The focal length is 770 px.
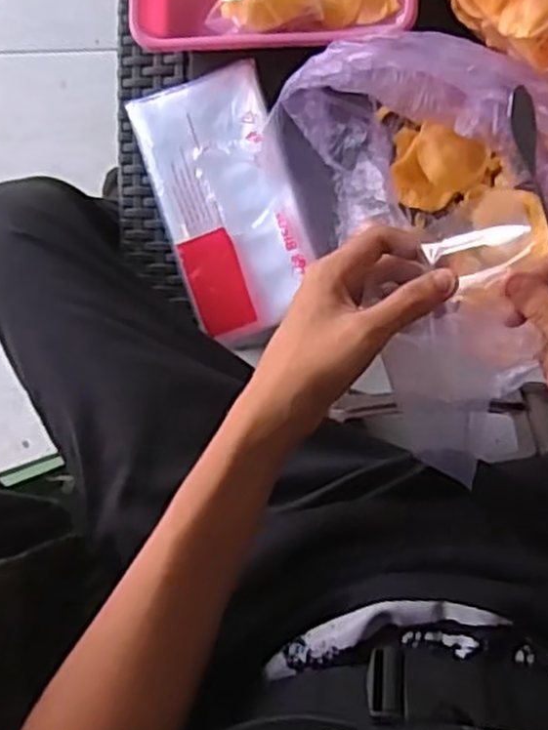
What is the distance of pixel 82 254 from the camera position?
575mm

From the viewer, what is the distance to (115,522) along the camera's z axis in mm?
521

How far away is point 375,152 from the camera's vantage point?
1.790 ft

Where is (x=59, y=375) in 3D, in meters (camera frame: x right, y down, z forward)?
(-0.147, 0.006, 0.549)

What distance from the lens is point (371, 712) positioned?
36.4cm

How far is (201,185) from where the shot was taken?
0.605m

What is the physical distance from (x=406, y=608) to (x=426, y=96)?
0.345 metres

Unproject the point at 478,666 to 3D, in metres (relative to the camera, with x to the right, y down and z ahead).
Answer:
(0.097, 0.141, 0.377)

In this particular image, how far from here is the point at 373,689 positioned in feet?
1.225

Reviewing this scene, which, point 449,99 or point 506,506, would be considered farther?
point 449,99

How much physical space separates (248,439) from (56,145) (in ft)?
2.852

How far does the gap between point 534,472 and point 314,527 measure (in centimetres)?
16.6

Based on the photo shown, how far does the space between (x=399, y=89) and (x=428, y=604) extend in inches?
13.62

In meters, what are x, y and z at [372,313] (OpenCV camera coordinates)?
(0.051, -0.027, 0.394)

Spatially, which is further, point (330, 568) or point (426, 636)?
point (330, 568)

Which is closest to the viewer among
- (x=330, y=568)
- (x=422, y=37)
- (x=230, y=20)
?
(x=330, y=568)

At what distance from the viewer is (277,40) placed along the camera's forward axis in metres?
0.575

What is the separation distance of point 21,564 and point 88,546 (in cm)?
5.8

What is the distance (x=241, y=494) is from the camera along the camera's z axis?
1.318 ft

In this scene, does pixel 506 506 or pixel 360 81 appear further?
pixel 360 81

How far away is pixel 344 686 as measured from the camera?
385 millimetres

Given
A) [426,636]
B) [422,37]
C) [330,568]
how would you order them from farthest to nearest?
[422,37] > [330,568] > [426,636]

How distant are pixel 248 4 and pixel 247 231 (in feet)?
0.562
